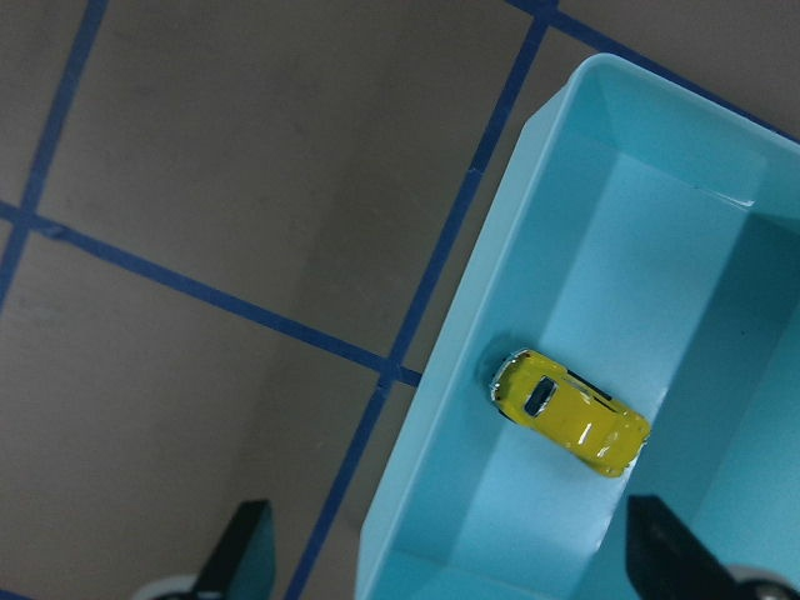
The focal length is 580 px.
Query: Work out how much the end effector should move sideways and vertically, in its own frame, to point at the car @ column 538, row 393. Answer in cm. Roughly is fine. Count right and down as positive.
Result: (7, 2)
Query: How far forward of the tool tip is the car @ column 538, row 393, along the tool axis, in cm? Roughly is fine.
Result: 19
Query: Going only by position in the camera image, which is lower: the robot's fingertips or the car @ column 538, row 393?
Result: the robot's fingertips
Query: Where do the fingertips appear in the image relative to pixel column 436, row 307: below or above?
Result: below
